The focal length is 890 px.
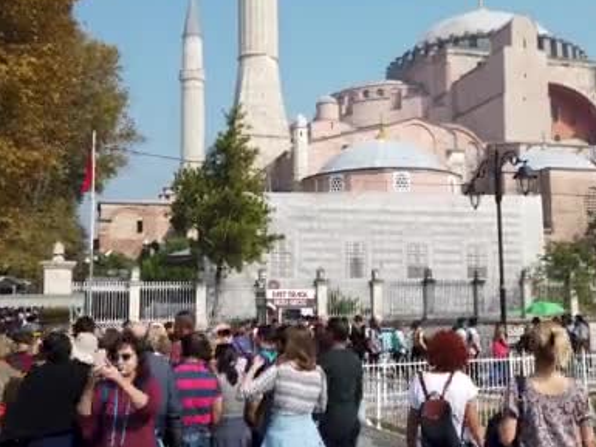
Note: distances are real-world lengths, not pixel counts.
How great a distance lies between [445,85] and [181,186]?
4150cm

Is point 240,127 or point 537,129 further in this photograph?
point 537,129

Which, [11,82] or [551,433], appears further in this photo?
[11,82]

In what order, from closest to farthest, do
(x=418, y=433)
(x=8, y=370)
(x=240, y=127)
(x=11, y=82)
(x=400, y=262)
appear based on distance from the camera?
1. (x=418, y=433)
2. (x=8, y=370)
3. (x=11, y=82)
4. (x=240, y=127)
5. (x=400, y=262)

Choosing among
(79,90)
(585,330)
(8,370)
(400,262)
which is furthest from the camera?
(400,262)

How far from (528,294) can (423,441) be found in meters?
24.5

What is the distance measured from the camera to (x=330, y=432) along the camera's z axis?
585cm

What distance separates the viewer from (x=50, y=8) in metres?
15.1

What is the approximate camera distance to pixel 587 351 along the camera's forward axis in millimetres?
16576

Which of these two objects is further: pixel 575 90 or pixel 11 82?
pixel 575 90

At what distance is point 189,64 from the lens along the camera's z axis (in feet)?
210

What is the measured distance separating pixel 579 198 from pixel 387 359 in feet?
116

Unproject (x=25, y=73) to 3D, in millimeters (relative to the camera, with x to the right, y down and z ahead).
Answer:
(-4010, -2219, 13493)

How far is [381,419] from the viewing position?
10.8 m

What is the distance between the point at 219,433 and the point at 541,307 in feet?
48.8

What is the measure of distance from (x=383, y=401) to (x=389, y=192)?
27.5 metres

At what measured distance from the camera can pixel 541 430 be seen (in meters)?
3.91

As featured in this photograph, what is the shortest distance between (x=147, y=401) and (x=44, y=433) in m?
1.01

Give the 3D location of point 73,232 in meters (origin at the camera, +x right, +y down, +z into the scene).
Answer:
(-7.48, 0.31, 30.44)

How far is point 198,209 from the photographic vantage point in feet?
89.1

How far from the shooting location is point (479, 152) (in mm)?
55564

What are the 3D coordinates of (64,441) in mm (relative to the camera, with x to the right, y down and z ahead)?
(-1282, 1201, 5017)

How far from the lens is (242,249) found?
88.0 feet
